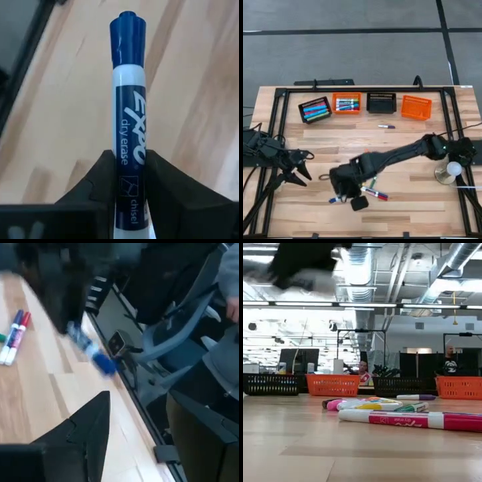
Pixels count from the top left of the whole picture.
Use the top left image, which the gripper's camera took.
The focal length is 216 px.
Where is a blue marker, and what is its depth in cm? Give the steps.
Pixel: (127, 100)
Endpoints: (113, 125), (145, 124)
Size in the image = sqrt((145 - 113)^2 + (125 - 124)^2) = 32 px
Real size ≈ 1.4 cm
Distance from the camera = focal length * real size / size in the image = 216 * 1.4 / 32 = 9.4 cm
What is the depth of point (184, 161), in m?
0.206
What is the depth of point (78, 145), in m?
0.230
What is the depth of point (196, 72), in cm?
21.2
